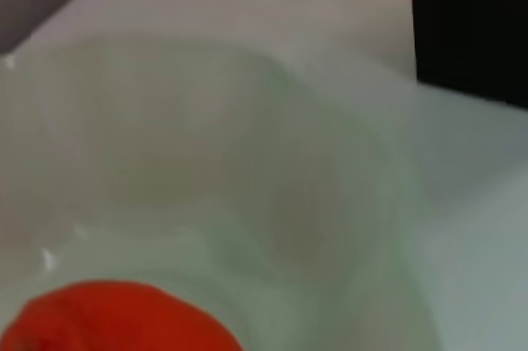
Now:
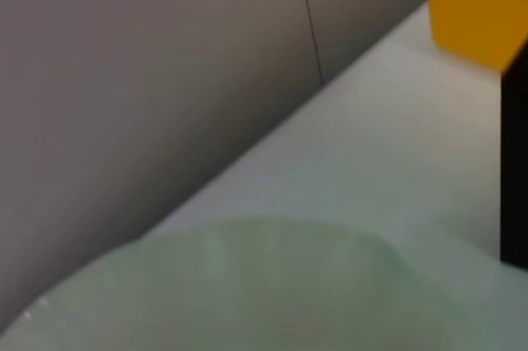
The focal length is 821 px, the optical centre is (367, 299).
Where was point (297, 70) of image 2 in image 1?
out of view
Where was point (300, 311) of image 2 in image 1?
[169, 153]
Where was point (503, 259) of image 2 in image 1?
[421, 79]
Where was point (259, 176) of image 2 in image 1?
out of view
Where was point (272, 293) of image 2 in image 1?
[130, 132]
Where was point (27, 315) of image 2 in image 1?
out of view
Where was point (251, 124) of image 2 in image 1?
out of view
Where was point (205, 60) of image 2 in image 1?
out of view
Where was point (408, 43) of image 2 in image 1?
out of view
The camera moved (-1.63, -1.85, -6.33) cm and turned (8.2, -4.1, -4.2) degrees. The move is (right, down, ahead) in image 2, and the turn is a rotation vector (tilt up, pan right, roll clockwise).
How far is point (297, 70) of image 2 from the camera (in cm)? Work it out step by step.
In image 1: out of view, so can't triangulate
Depth ≈ 52.3 cm
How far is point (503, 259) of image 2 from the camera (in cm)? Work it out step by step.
In image 1: (421, 79)
Lens distortion: small
Without the rotation = (421, 79) rotated by (-8.2, 4.1, 4.2) degrees = (490, 206)
Parallax in y = 206 - 259 = -53 px
Pixels from centre = 206 - 299 = -93 px
Depth = (focal length × move down - pixels from centre × move ahead) / parallax = (821 × (-1.85) - (-93) × (-6.33)) / (-53) = (-1518.85 - 588.69) / (-53) = -2107.54 / (-53) = 39.8 cm
